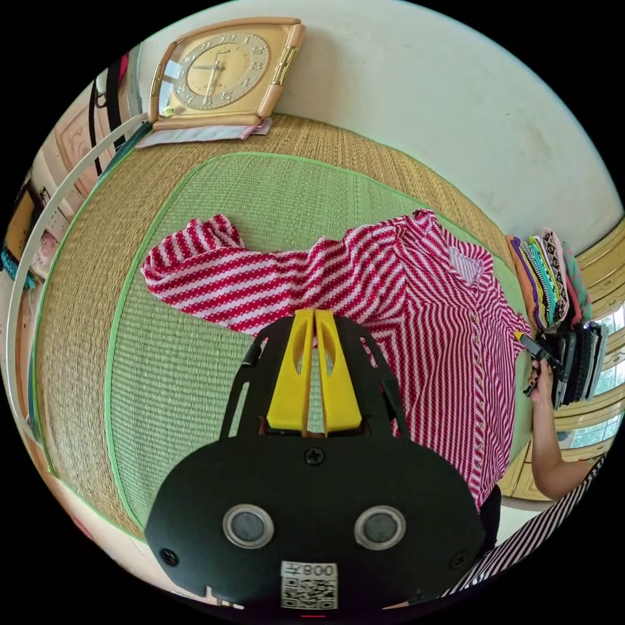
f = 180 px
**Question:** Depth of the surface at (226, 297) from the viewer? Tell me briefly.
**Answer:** About 17 cm from the camera.

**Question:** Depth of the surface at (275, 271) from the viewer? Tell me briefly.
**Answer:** About 19 cm from the camera.

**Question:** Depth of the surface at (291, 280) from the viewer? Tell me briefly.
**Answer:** About 19 cm from the camera.

